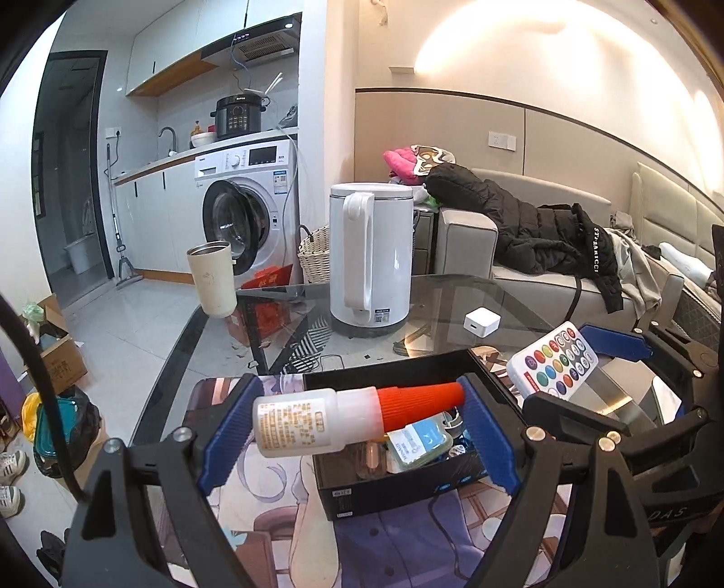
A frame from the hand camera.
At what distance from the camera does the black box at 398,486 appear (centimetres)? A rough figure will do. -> Its depth is about 16 centimetres.
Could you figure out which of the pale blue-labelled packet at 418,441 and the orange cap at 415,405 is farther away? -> That's the pale blue-labelled packet.
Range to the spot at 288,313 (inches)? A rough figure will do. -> Somewhere near 19 inches.
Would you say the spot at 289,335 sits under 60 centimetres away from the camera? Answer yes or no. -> Yes
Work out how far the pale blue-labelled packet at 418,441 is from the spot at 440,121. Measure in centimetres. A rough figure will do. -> Approximately 165 centimetres.
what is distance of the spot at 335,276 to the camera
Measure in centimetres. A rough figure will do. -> Its depth is about 44 centimetres.
